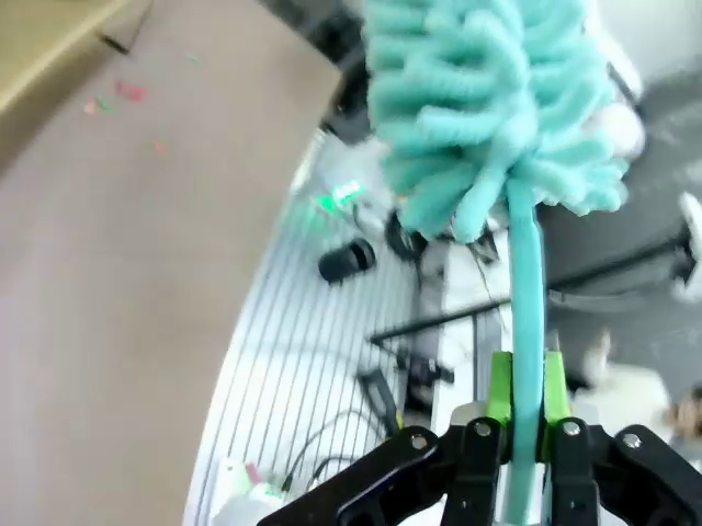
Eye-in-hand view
Depth estimate for pixel x=493, y=92, please. (Unit: m) It's about 0.114 m away.
How far is pixel x=518, y=258 from me, looking through this camera? (Unit: m) It's about 0.119 m away.
I'm checking: pixel x=525, y=164 further than 0.2 m from the camera? Yes or no? no
